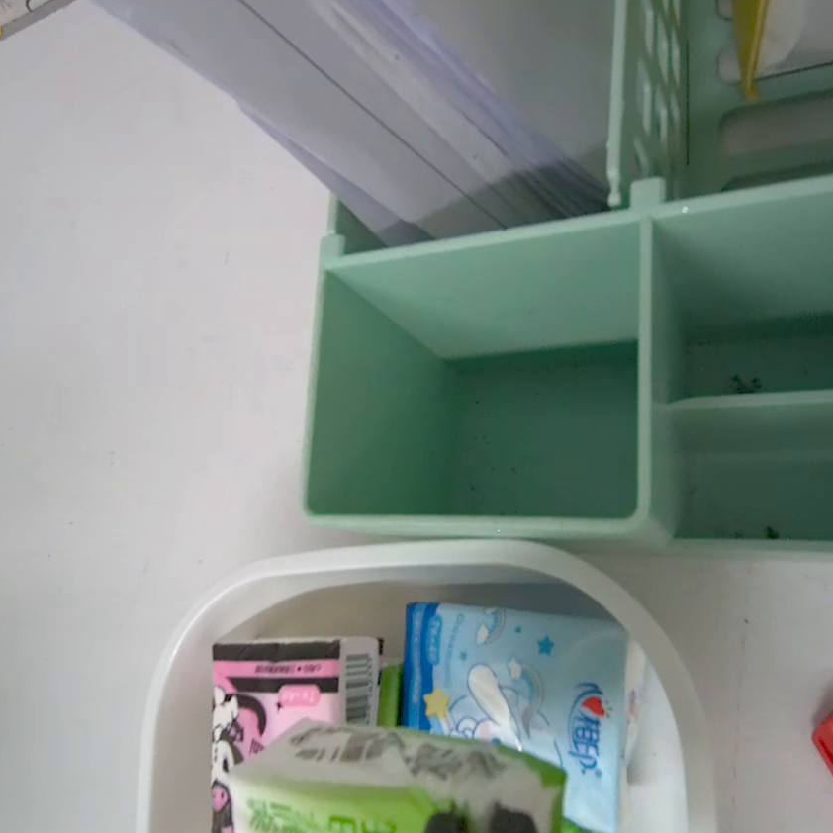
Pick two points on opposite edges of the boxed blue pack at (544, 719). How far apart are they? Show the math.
True span ≈ 6.8 cm
Opposite edges: (403, 704), (627, 729)
Apparent span = √((627 - 403)² + (729 - 704)²) = 225 px
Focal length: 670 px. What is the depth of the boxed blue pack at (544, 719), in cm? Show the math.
Depth = focal length × true span / apparent span = 670 × 6.8 / 225 = 20.2 cm
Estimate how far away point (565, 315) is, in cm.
18.7
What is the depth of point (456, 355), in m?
0.22
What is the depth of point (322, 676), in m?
0.18
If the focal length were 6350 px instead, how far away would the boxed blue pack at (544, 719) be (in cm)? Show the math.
Depth = focal length × true span / apparent span = 6350 × 6.8 / 225 = 191.9 cm
